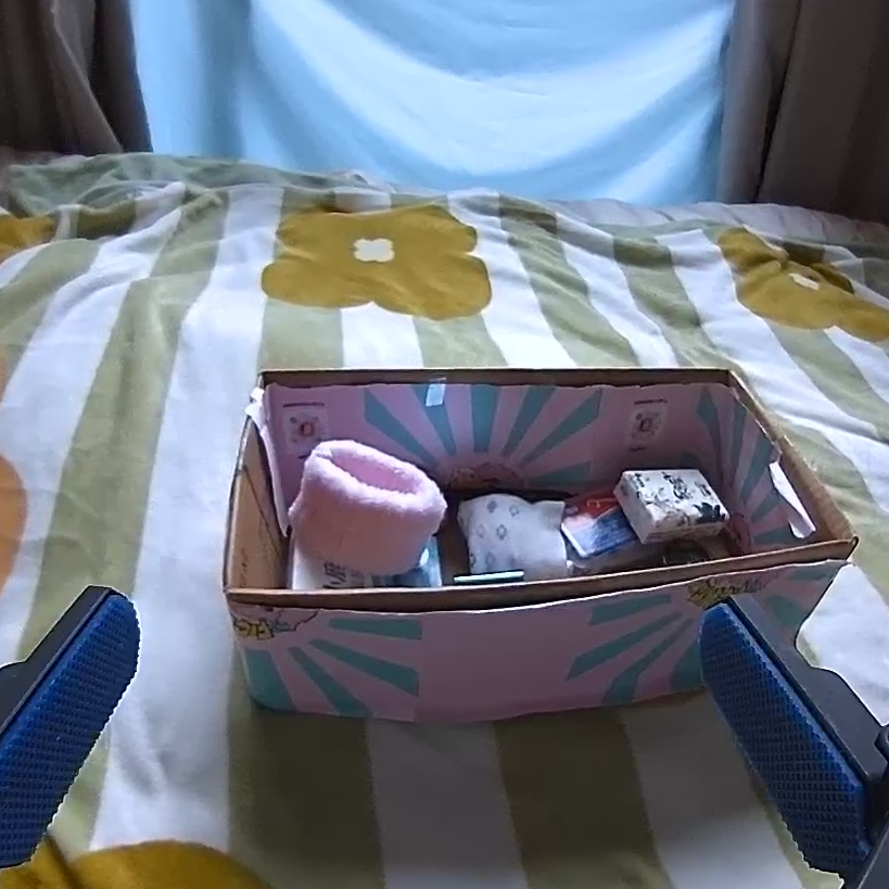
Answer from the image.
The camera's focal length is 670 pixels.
- To line the white patterned pouch up vertically with the pink fuzzy roll in the picture, must the white patterned pouch slide to the left? Return JSON.
- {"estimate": "yes"}
- If this image were mirrored left-to-right, would the pink fuzzy roll then be to the left or right of the white patterned pouch? Return JSON.
- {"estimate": "right"}
- To push the small patterned box at column 670, row 502 off the farther of the photo's left and right edges, which side of it do I poke, right or left? Return JSON.
- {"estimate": "right"}
- If the photo were mistakenly rotated 180 degrees and then flipped top-to-bottom, which side of centre would the small patterned box at column 670, row 502 be on, right or left? Return JSON.
- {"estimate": "left"}
